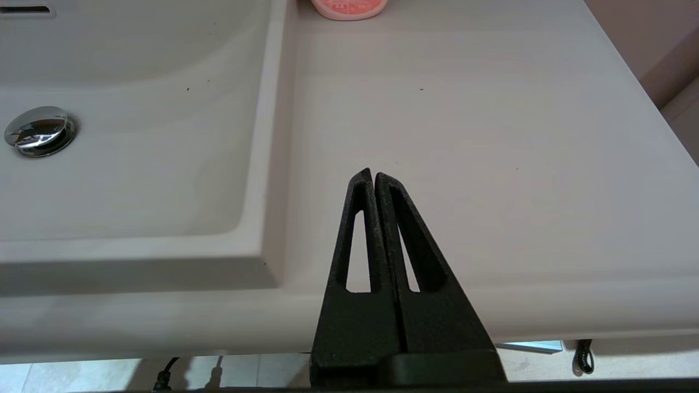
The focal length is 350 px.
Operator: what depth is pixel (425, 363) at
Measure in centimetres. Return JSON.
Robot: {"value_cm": 6.4}
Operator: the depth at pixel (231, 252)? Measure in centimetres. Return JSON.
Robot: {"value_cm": 20.6}
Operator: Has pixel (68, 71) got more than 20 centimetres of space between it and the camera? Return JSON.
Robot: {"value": true}
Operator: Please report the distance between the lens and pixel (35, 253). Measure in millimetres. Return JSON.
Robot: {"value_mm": 205}
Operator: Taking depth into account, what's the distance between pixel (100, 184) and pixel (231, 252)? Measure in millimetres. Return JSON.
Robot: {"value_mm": 242}
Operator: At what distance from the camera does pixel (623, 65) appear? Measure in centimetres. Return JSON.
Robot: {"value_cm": 36.9}
